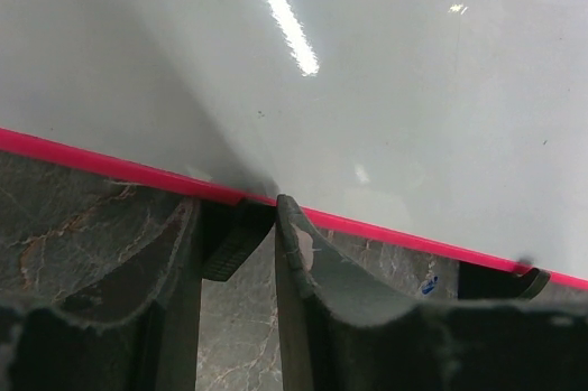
Verify: TCP axis passes within 3 cm of the whiteboard at pixel (x=323, y=22). Write 1 for yes and 0 for no.
0

